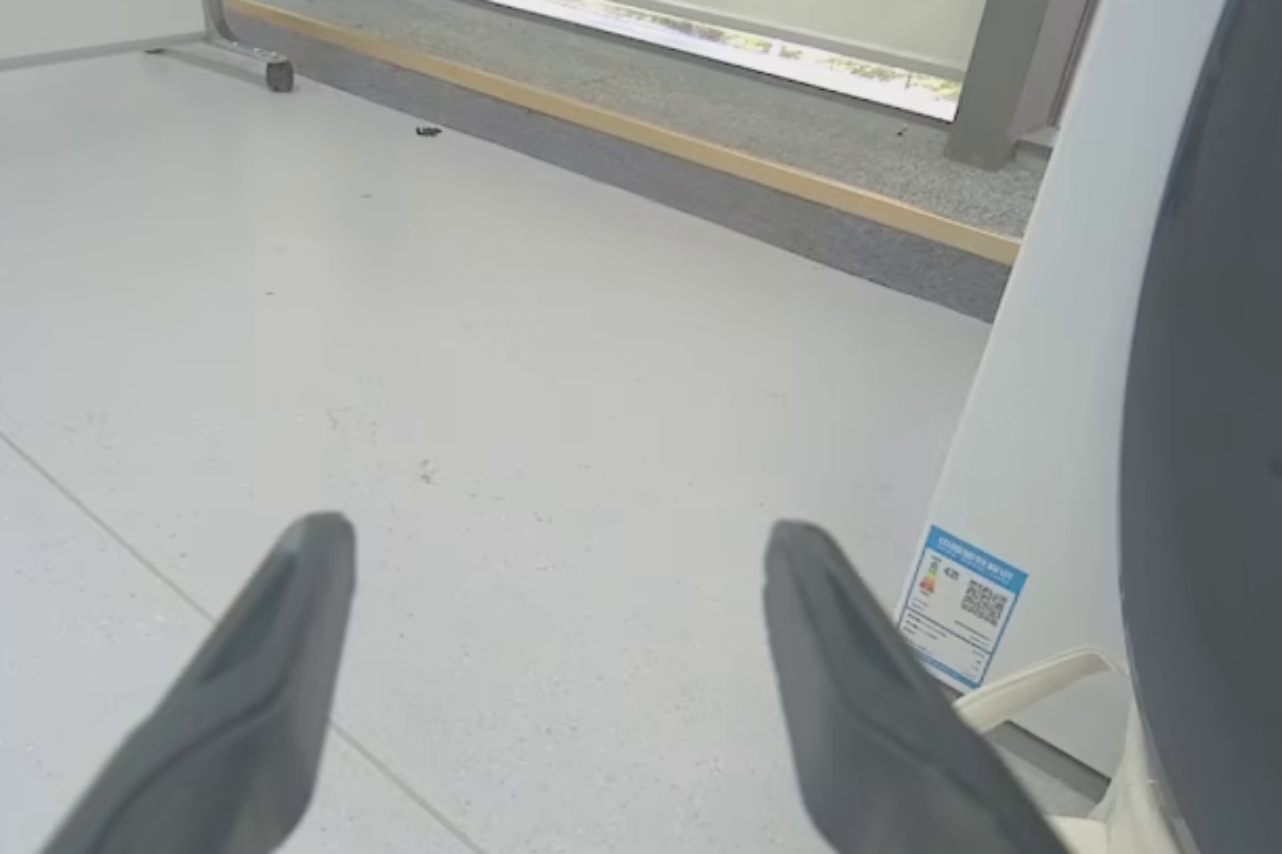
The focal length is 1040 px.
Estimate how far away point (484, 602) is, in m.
0.83
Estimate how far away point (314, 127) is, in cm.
181.3
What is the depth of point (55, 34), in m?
1.71
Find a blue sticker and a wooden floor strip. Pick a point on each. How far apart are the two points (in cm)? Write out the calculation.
Blue sticker: pixel (972, 604), depth ≈ 70.6 cm
Wooden floor strip: pixel (677, 131), depth ≈ 156.4 cm
Offset in the image plane ≈ 58.6 cm
Depth offset = 156.4 - 70.6 = 85.8 cm
Total distance = sqrt(offset in the image plane^2 + depth offset^2) = sqrt(58.6^2 + 85.8^2) = 103.9 cm
